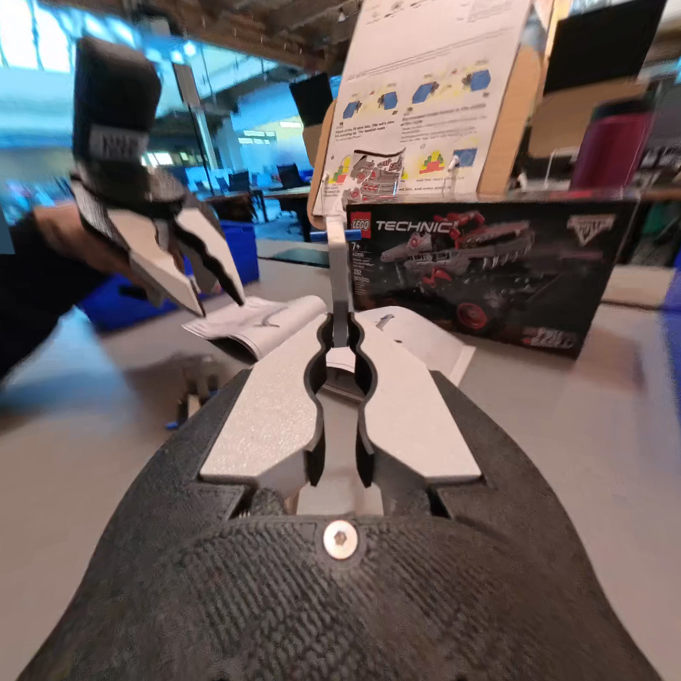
**Question:** distance camera the spot at pixel (29,143)
Measure in m. Format: JSON
**Answer:** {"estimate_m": 4.206}

**Question:** i need the depth for the spot at pixel (186,401)
Measure in m. Format: JSON
**Answer:** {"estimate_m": 0.237}

**Question:** Which is nearest the camera out of the spot at pixel (123,348) and the spot at pixel (90,112)? Format: JSON
**Answer:** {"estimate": "spot at pixel (90,112)"}

**Question:** Compute the depth of the spot at pixel (65,332) in camera coordinates. Measure in m. Format: JSON
**Answer:** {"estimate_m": 0.445}

**Question:** Distance between the spot at pixel (65,332) and the spot at pixel (29,143) please
Measure in m. Format: JSON
**Answer:** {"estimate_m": 6.305}

**Question:** How much distance separates the camera from the spot at pixel (453,421)? Measure in m. Format: JSON
**Answer:** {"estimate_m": 0.076}

**Question:** Please tell me the depth of the spot at pixel (419,327) as seen from the camera. Measure in m. Format: JSON
**Answer:** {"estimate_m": 0.301}

**Question:** Based on this photo, what's the distance between the spot at pixel (123,348) and the spot at pixel (90,112)? Measure in m. Format: JSON
**Answer:** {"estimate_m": 0.276}

